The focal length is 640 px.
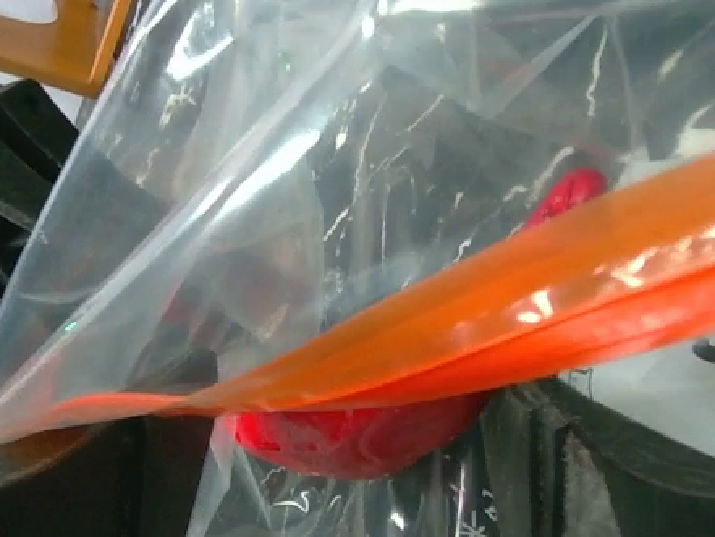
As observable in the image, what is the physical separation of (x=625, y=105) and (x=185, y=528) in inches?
4.99

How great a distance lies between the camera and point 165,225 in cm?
22.2

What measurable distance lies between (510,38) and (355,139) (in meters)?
0.066

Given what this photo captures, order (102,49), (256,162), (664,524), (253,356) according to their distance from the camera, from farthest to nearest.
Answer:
(102,49) → (256,162) → (253,356) → (664,524)

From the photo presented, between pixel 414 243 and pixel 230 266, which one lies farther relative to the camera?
pixel 230 266

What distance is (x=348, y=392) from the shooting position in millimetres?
101

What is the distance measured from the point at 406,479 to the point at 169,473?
79 millimetres

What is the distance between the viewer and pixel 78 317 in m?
0.208

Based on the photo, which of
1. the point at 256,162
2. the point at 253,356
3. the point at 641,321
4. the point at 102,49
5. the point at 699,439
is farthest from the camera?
the point at 102,49

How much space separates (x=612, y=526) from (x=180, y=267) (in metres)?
0.172

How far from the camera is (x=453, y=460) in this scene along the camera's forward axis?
0.527ft

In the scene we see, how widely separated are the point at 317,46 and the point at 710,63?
0.152m

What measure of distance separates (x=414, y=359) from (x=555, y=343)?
0.068 feet

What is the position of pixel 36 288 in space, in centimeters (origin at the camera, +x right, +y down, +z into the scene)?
(-10.1, 0.6, 20.4)

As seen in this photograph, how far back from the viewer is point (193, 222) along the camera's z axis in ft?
0.728

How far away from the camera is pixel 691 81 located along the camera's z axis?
0.413 ft

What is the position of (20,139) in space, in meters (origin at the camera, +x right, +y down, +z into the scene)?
(-0.110, -0.042, 0.211)

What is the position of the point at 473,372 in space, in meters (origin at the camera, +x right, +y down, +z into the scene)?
(0.017, 0.016, 0.095)

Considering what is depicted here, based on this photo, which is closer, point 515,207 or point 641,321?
point 641,321

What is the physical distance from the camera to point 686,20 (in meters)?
0.129

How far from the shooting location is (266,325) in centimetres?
21.5

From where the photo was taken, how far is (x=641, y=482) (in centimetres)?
6.5

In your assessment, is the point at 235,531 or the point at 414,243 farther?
the point at 235,531
